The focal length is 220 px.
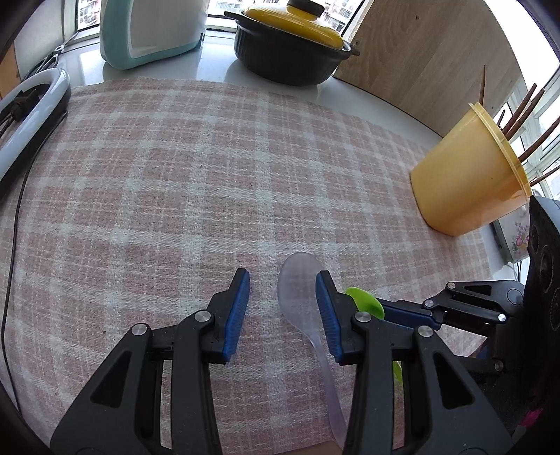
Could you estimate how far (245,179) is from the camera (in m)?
0.157

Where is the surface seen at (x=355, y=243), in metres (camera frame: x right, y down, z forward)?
(0.060, 0.018, 0.166)

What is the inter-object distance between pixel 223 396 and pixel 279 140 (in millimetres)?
201

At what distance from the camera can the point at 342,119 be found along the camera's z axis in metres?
0.246

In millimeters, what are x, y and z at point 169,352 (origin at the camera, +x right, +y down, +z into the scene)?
(-41, 48, 61)

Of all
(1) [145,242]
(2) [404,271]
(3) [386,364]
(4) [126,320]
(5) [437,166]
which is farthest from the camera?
(5) [437,166]

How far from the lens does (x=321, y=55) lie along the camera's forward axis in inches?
7.68

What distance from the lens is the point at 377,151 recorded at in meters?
0.242

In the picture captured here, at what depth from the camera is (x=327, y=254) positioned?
0.503 ft

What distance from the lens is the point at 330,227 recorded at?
0.164 m

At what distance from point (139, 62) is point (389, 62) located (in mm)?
411

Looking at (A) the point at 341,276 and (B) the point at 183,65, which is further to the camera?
(B) the point at 183,65

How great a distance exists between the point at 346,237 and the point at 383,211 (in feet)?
0.200

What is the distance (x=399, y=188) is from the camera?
226mm

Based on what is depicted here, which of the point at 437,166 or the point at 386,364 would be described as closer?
the point at 386,364

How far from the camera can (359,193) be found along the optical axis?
0.194m

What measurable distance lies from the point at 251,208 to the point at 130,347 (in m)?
0.114

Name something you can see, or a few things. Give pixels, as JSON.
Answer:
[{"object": "clear spoon", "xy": [299, 291]}]
